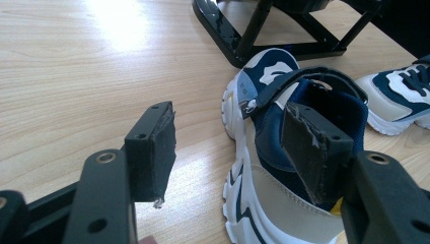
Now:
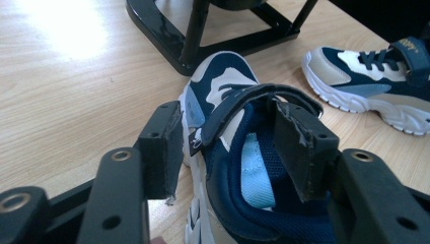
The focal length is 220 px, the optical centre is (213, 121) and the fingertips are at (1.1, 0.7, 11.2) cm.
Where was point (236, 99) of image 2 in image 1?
[291, 74]
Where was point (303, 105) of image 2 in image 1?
[350, 91]
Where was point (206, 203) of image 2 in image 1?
[251, 160]
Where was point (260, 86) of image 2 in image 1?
[313, 67]
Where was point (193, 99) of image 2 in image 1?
[246, 80]
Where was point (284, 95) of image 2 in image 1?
[334, 78]
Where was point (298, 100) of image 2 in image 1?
[346, 85]
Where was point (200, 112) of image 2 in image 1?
[253, 88]
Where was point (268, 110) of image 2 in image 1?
[317, 89]
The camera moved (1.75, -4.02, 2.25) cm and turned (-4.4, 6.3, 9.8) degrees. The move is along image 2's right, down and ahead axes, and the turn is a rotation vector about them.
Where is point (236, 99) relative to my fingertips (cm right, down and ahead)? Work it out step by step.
Match in image 1: (291, 74)
Lens distortion: small
With the camera's turn undone = (291, 74) rotated by (4.4, -6.3, -9.8) degrees = (256, 47)
Disparity in y = 47 - 99 = -52 px
Pixels from centre = 47 - 121 = -74 px
Depth = (focal length × move down - pixels from centre × move ahead) / disparity = (220 × (-4.02) - (-74) × 2.25) / (-52) = (-884.4 - (-166.5)) / (-52) = -717.9 / (-52) = 13.8 cm
Right of the camera = (x - centre x) × depth / focal length = (236 - 213) × 13.8 / 220 = 1.4 cm
Down from the camera = (y - centre y) × depth / focal length = (99 - 121) × 13.8 / 220 = -1.4 cm
From the fingertips = (right, down, depth) - fingertips = (1.4, -1.4, 13.8) - (1.1, 0.7, 11.2) = (0.3, -2.1, 2.6) cm
Between the fingers? no
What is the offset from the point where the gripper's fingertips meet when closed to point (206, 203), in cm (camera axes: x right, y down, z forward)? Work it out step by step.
Match in image 1: (251, 160)
Lens distortion: small
With the camera's turn undone = (251, 160) rotated by (4.4, -6.3, -9.8) degrees = (231, 138)
Disparity in y = 138 - 203 = -65 px
Pixels from centre = 138 - 121 = 17 px
Depth = (focal length × move down - pixels from centre × move ahead) / disparity = (220 × (-4.02) - 17 × 2.25) / (-65) = (-884.4 - 38.25) / (-65) = -922.65 / (-65) = 14.2 cm
Right of the camera = (x - centre x) × depth / focal length = (206 - 213) × 14.2 / 220 = -0.5 cm
Down from the camera = (y - centre y) × depth / focal length = (203 - 121) × 14.2 / 220 = 5.3 cm
From the fingertips = (right, down, depth) - fingertips = (-0.5, 5.3, 14.2) - (1.1, 0.7, 11.2) = (-1.6, 4.6, 3.0) cm
Between the fingers? no
